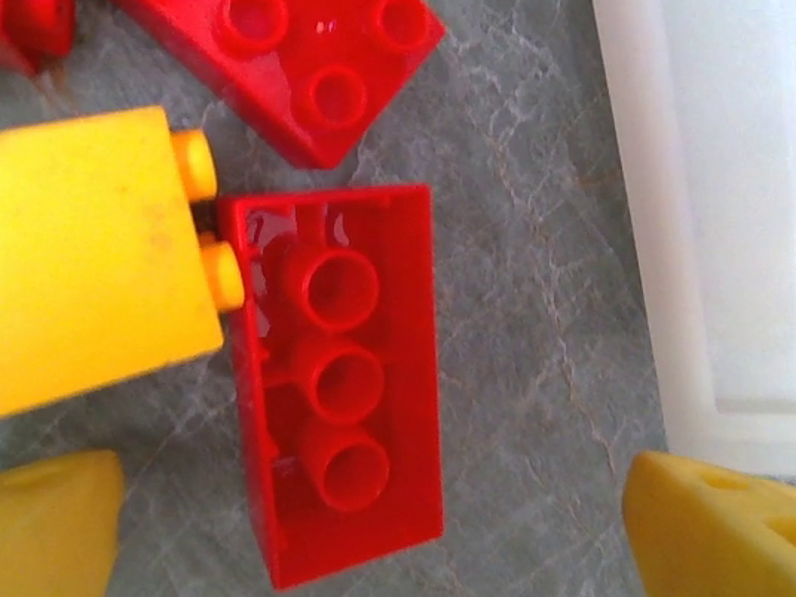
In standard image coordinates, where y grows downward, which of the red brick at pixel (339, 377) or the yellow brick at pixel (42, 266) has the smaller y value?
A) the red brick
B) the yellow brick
B) the yellow brick
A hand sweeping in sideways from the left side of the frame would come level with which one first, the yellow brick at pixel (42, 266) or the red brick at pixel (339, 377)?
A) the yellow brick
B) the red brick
A) the yellow brick
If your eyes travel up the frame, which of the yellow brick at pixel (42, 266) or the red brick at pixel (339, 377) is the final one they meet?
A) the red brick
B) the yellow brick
B) the yellow brick
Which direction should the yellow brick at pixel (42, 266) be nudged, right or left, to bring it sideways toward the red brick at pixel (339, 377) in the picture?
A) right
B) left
A) right
